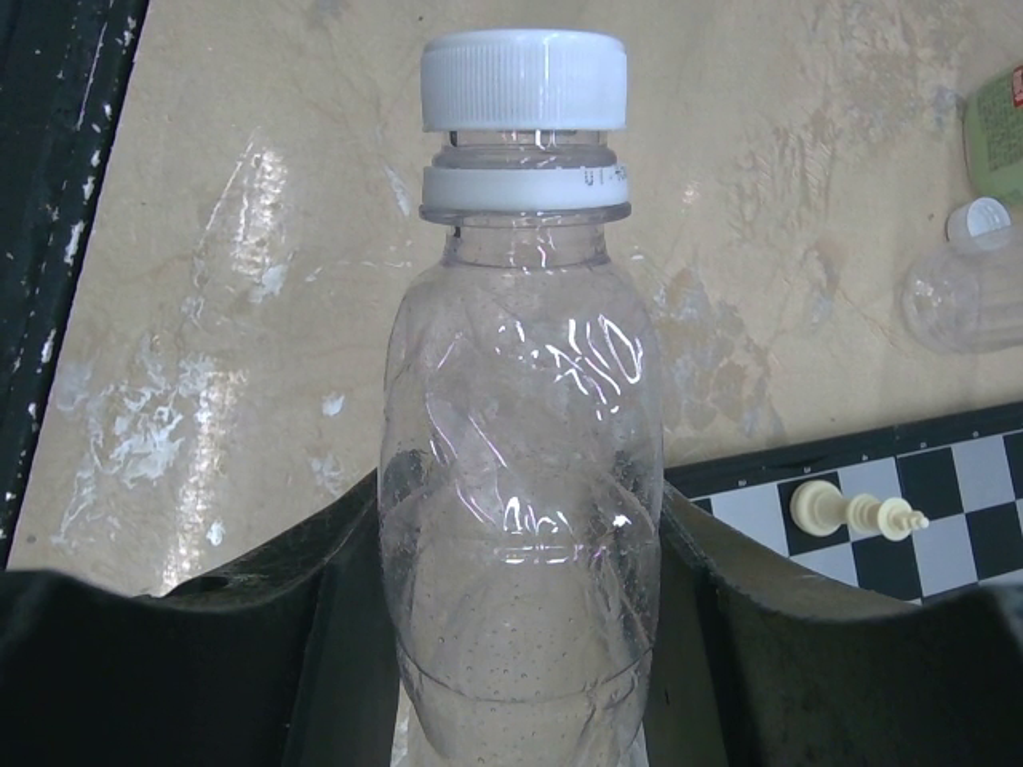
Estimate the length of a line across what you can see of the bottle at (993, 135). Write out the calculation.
True span ≈ 6.5 cm
Edge pixels: (993, 80), (993, 197)
Span in the image = 197 − 80 = 117 px
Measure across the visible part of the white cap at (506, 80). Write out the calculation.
True span ≈ 2.8 cm
Edge pixels: (421, 81), (625, 79)
Span in the image = √((625 − 421)² + (81 − 79)²) = 204 px
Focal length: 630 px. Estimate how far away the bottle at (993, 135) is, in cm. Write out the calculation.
Depth = focal length × true span ÷ span in the image = 630 × 6.5 ÷ 117 = 35.0 cm
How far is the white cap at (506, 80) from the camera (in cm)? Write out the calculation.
Depth = focal length × true span ÷ span in the image = 630 × 2.8 ÷ 204 = 8.6 cm
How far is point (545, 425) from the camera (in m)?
0.087
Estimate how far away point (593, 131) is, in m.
0.086
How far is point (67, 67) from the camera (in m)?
0.254
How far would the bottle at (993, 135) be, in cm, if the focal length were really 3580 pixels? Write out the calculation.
Depth = focal length × true span ÷ span in the image = 3580 × 6.5 ÷ 117 = 198.9 cm
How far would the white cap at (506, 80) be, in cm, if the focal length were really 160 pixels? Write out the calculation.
Depth = focal length × true span ÷ span in the image = 160 × 2.8 ÷ 204 = 2.2 cm
